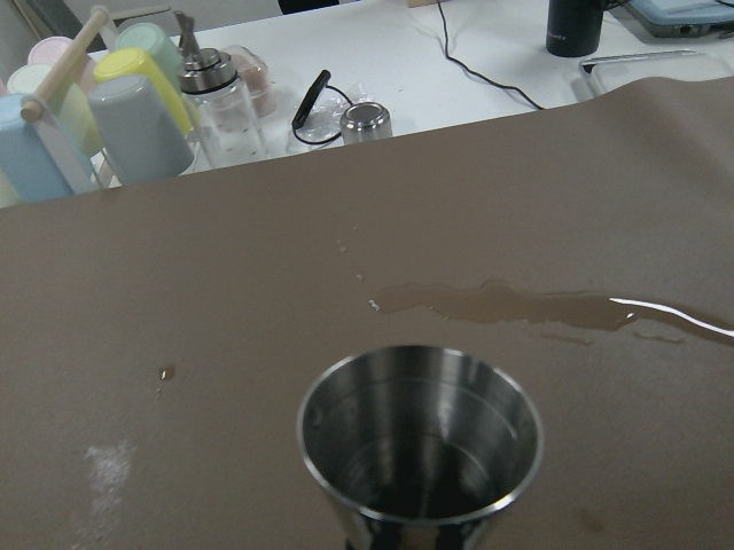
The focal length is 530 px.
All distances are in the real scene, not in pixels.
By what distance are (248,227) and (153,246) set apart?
70mm

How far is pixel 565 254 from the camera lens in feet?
1.060

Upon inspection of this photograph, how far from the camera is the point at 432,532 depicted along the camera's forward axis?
140 millimetres

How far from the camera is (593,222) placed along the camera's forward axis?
1.115ft

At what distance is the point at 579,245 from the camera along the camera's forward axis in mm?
327

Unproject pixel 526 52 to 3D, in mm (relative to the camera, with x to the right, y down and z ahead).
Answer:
(226, -321, 755)

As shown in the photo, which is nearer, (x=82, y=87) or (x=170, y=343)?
(x=170, y=343)

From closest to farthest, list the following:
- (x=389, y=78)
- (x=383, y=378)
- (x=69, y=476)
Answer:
(x=383, y=378), (x=69, y=476), (x=389, y=78)

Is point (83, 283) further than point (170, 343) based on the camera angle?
Yes

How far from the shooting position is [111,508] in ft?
0.819

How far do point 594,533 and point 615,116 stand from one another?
1.054 feet

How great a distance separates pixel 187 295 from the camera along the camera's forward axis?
34.5cm

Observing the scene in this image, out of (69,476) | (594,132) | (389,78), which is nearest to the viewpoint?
(69,476)

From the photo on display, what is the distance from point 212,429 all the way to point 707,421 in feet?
0.770

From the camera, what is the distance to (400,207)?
0.377m

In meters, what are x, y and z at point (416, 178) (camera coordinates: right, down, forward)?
(0.037, -0.075, 0.400)

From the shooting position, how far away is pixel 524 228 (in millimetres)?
344

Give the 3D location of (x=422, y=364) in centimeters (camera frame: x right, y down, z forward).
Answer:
(2.0, 3.1, 19.1)

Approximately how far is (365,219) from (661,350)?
198 millimetres

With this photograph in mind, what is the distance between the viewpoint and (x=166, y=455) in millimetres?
266

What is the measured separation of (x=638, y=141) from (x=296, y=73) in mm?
561

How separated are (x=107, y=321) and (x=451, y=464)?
0.807 ft

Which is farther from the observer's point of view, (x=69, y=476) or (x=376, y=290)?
(x=376, y=290)
